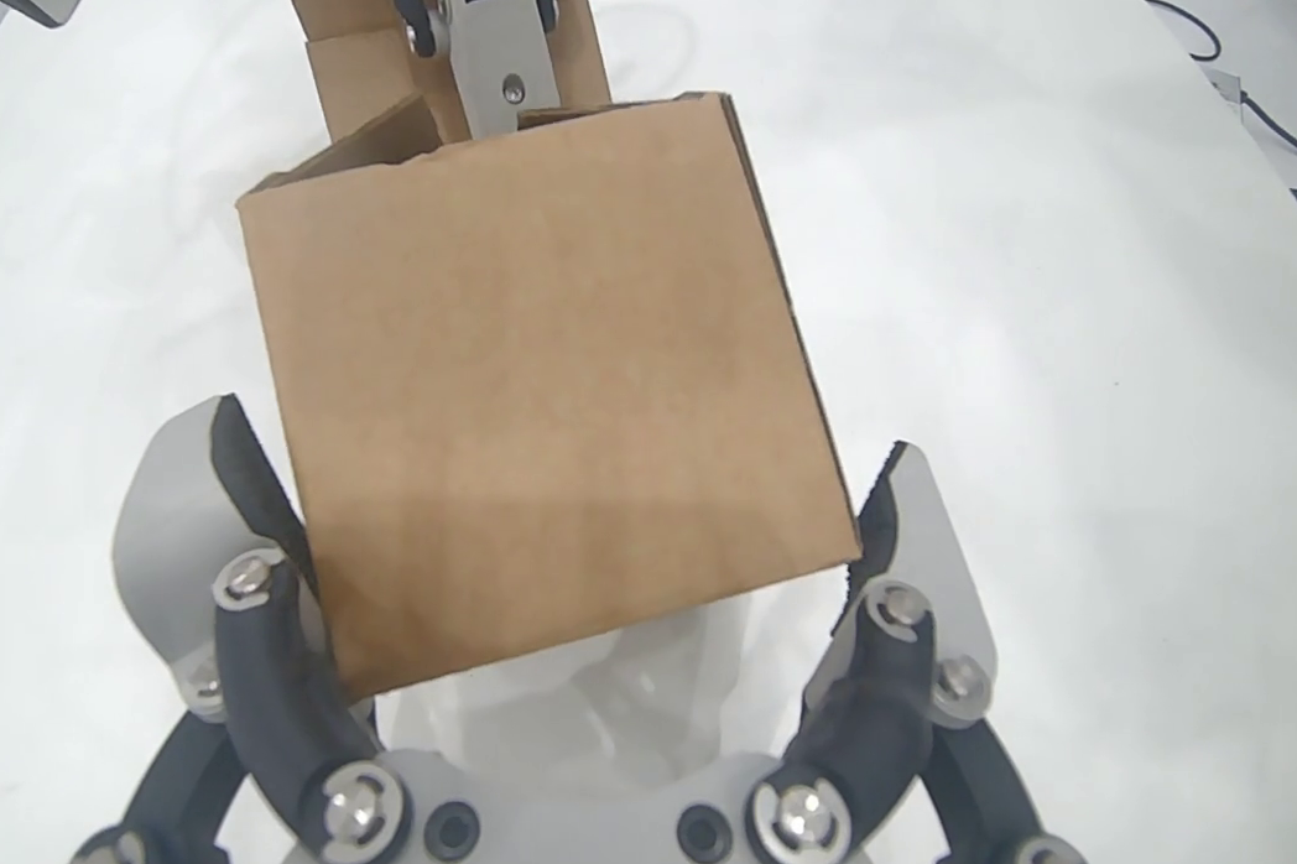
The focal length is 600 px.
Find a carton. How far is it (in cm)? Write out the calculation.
Pixel: (530, 371)
Edges: (267, 345), (761, 211)
Size in pixels = √((761 - 267)² + (345 - 211)²) = 512 px
Real size ≈ 8.3 cm
Depth = focal length × real size / size in pixels = 600 × 8.3 / 512 = 9.7 cm
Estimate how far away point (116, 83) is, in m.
0.264
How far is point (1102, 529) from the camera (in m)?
0.163
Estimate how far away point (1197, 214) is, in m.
0.210
